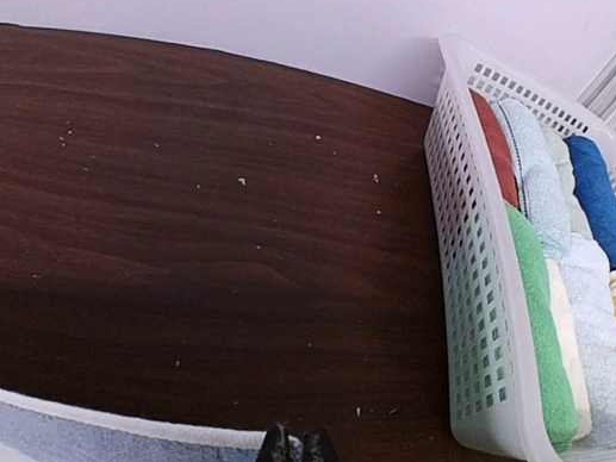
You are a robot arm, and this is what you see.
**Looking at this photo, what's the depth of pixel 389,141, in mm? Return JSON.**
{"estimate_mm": 364}

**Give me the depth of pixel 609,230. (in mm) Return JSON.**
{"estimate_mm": 302}

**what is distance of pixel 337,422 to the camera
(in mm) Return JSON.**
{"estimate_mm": 212}

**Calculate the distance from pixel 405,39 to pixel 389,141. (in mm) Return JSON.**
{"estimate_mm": 104}

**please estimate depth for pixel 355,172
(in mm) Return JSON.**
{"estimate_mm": 326}

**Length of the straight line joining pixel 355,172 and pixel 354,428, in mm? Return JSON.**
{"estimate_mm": 197}

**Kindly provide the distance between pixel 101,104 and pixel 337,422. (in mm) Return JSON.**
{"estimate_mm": 284}

